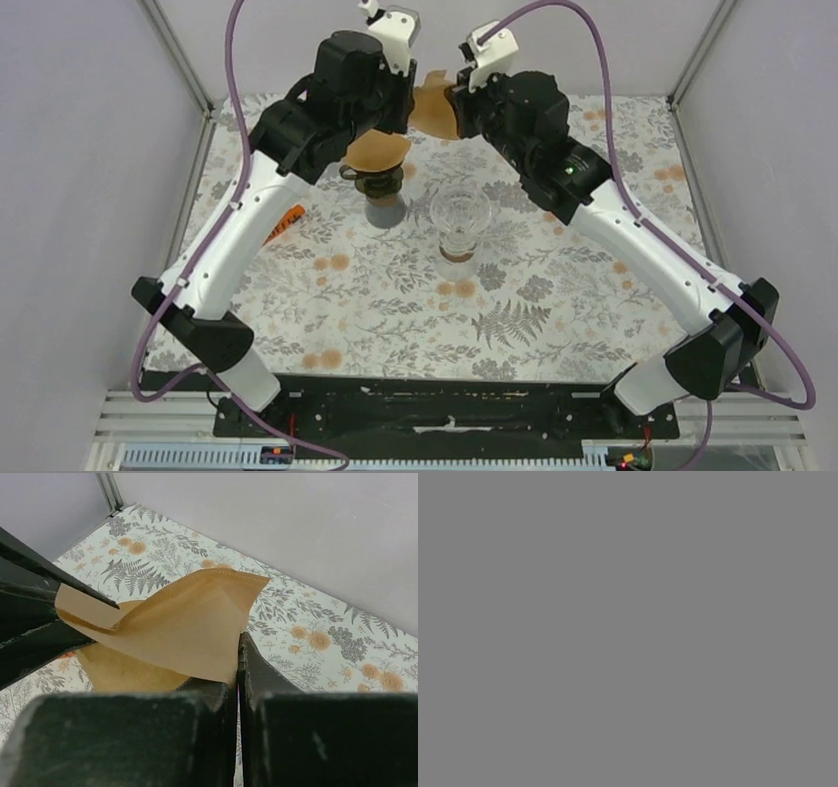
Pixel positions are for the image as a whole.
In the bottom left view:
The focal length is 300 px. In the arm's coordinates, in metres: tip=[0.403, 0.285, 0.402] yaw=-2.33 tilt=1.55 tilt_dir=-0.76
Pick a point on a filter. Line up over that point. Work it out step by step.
Filter: pixel (174, 624)
Where the gripper would land: (229, 771)
Offset right in the image ≈ -0.027 m
Offset up in the image ≈ -0.005 m, after correcting for the viewing angle (in raw pixels, the point is above the landing spot)
Image right, in the arm's axes = (cos(yaw), sin(yaw)) = (cos(-2.33), sin(-2.33)) = (-0.688, -0.725)
Image up, in the arm's axes = (-sin(yaw), cos(yaw)) = (0.725, -0.688)
Move = offset right × image right + offset up × image up = -0.027 × (-0.688, -0.725) + (-0.005) × (0.725, -0.688) = (0.015, 0.023) m
Goal = tip + move = (0.403, 0.285) + (0.015, 0.023) = (0.418, 0.308) m
Length of the move = √(0.015² + 0.023²) = 0.027 m
Lined up before the move (within 0.02 m)? 0.027 ≥ 0.02, so no
